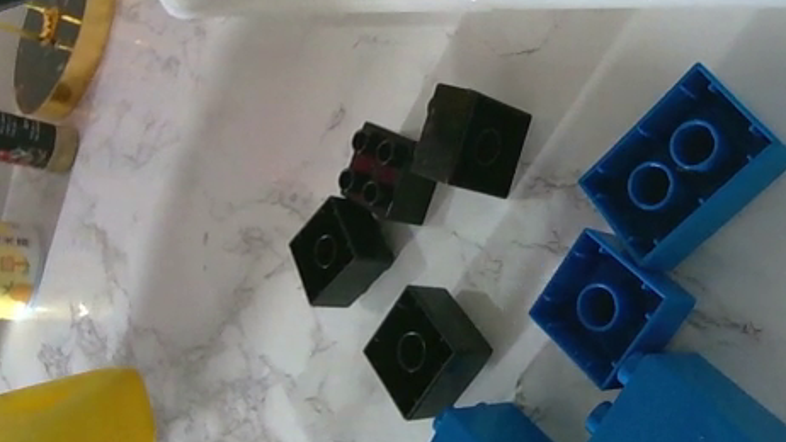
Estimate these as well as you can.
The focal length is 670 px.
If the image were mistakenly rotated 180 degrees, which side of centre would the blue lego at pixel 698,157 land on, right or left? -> left
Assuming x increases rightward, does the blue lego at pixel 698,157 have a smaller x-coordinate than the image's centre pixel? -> no
